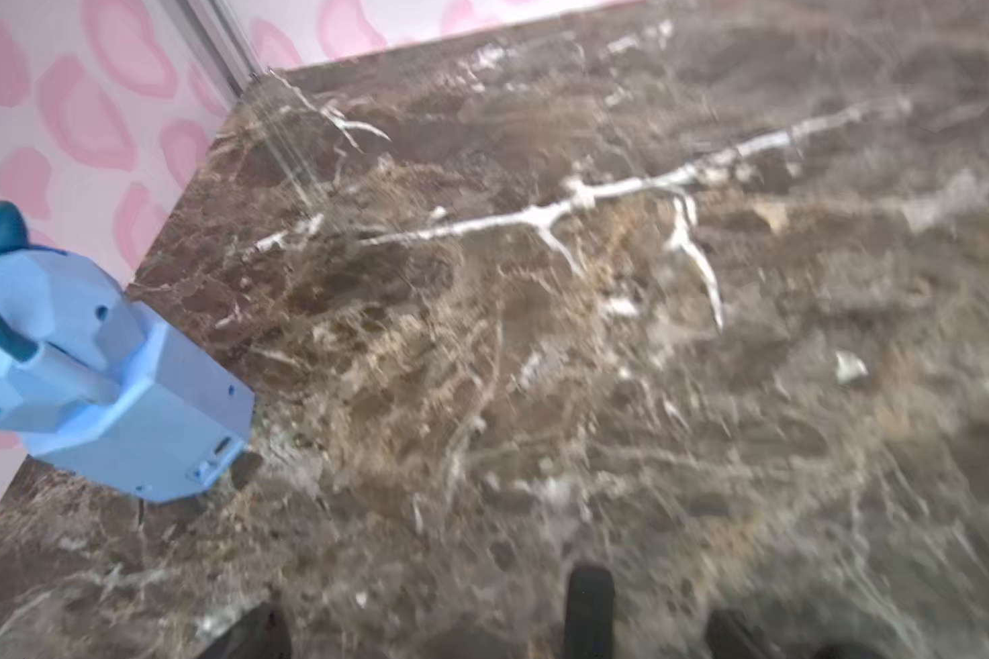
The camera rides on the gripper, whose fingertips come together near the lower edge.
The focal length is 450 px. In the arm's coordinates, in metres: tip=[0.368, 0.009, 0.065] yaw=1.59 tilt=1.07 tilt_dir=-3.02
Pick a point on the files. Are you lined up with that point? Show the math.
Files: at (588, 643)
Going straight down, the gripper lands at: (524, 653)
Gap right in the picture ≈ 0.020 m
Gap up in the picture ≈ 0.003 m
Picture right, in the arm's axes = (cos(yaw), sin(yaw)) = (cos(1.59), sin(1.59)) = (-0.019, 1.000)
Picture up, in the arm's axes = (-sin(yaw), cos(yaw)) = (-1.000, -0.019)
Move = gap right × picture right + gap up × picture up = 0.020 × (-0.019, 1.000) + 0.003 × (-1.000, -0.019) = (-0.003, 0.020) m
Target = tip + move = (0.368, 0.009) + (-0.003, 0.020) = (0.365, 0.029) m
Length of the move = √((-0.003)² + 0.020²) = 0.02022 m
Lined up (within 0.02 m)? 0.02022 ≥ 0.02, so no
